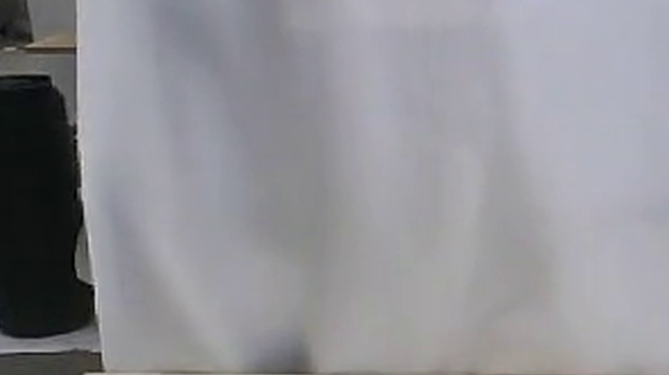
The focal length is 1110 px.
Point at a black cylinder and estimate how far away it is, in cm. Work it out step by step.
Pixel: (12, 114)
Endpoints: (6, 78), (51, 334)
Size in the image = sqrt((51 - 6)^2 + (334 - 78)^2) = 260 px
Actual size: about 17.8 cm
Distance from the camera = focal length * actual size / size in the image = 1110 * 17.8 / 260 = 76.0 cm
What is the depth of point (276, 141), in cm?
62.6
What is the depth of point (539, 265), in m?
0.652
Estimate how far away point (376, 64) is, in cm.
60.4
